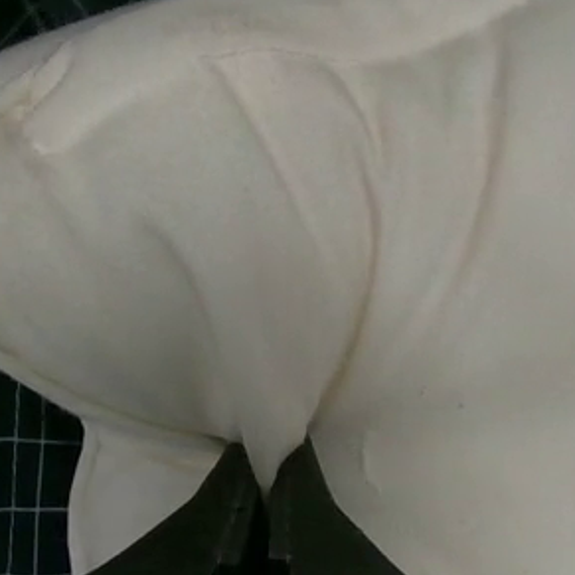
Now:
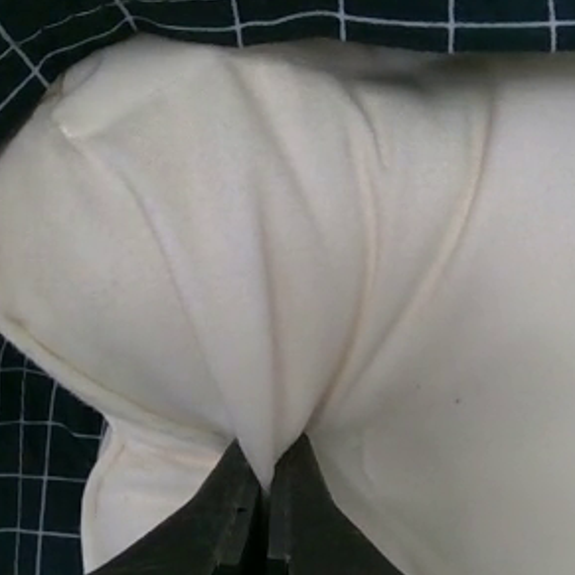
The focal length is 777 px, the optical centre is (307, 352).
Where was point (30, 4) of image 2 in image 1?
out of view
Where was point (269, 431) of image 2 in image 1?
moved
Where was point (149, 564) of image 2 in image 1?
on the gripper
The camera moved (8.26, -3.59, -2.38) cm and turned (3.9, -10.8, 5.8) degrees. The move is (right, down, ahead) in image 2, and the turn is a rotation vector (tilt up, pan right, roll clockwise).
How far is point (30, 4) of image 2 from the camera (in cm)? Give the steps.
In image 1: out of view, so can't triangulate
Depth by eye ≈ 12.3 cm
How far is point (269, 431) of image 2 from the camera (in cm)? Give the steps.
In image 1: it moved, so can't triangulate
Depth by eye ≈ 12.5 cm
